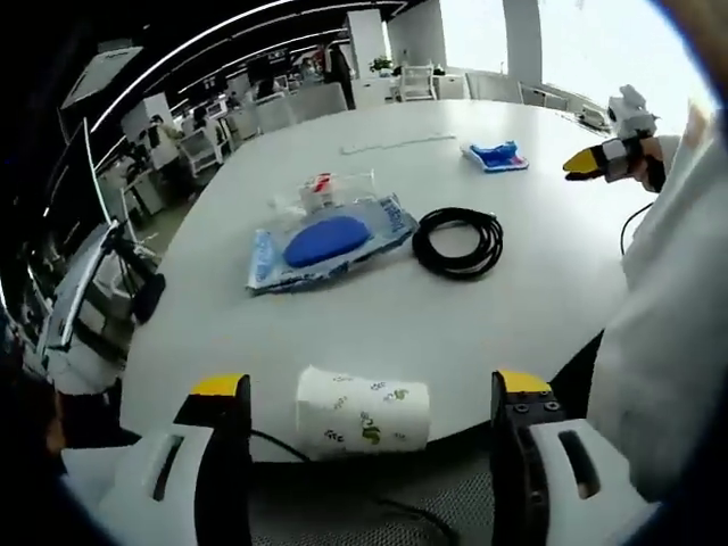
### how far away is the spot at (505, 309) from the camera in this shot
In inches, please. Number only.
8.3

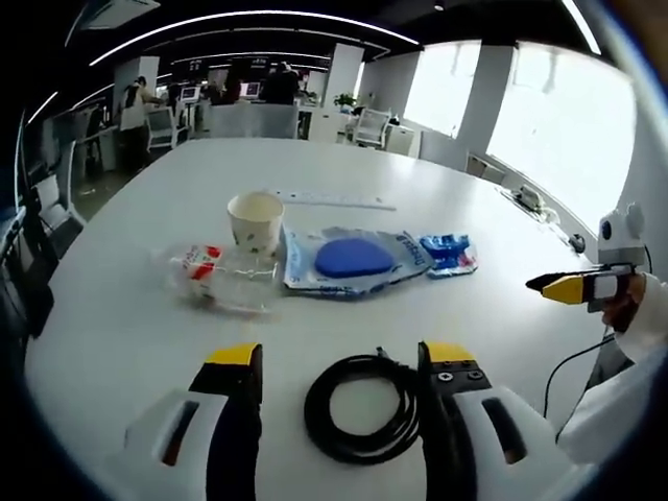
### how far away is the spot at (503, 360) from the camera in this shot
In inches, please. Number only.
8.4

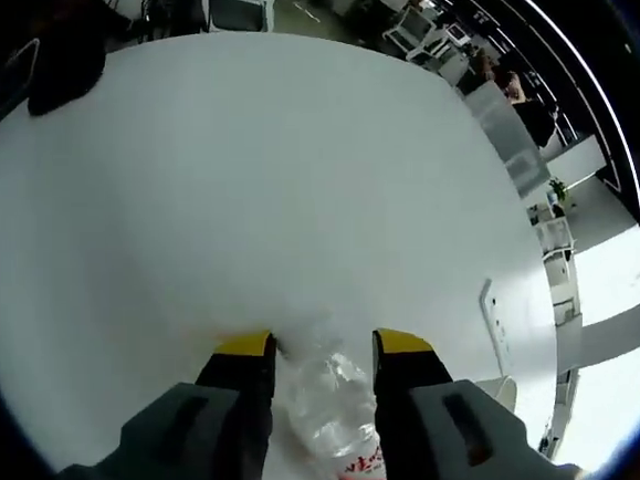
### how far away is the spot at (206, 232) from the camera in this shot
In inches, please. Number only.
5.3

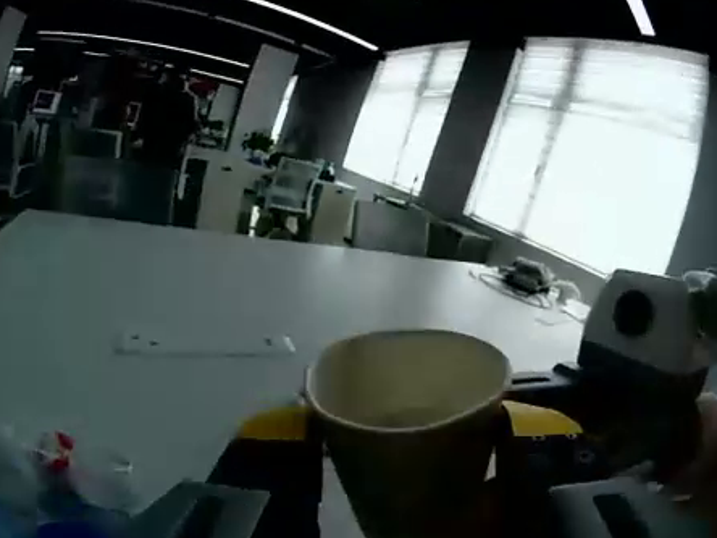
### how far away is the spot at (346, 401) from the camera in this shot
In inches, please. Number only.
4.6

